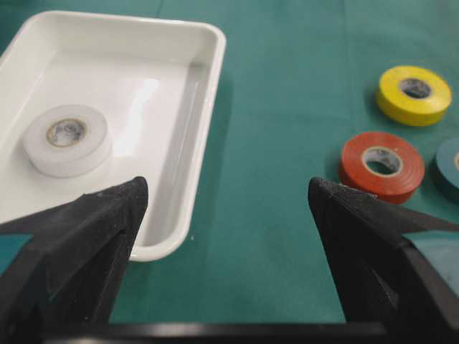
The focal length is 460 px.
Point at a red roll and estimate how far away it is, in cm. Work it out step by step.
Position in the image: (394, 185)
Edges: (342, 149), (421, 180)
Size in pixels = √((421 - 342)² + (180 - 149)²) = 85 px
True size ≈ 7.4 cm
Distance = focal length × true size / size in pixels = 460 × 7.4 / 85 = 40.0 cm
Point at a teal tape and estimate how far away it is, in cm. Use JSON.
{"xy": [447, 158], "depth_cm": 42.4}
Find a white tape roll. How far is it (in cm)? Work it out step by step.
Position in the image: (67, 141)
Edges: (27, 151), (108, 131)
Size in pixels = √((108 - 27)² + (151 - 131)²) = 83 px
True size ≈ 7.4 cm
Distance = focal length × true size / size in pixels = 460 × 7.4 / 83 = 41.0 cm
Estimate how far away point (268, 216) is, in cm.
40.0
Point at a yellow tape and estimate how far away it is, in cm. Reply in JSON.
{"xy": [413, 96], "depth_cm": 50.3}
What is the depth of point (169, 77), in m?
0.511
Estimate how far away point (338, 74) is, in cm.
52.1
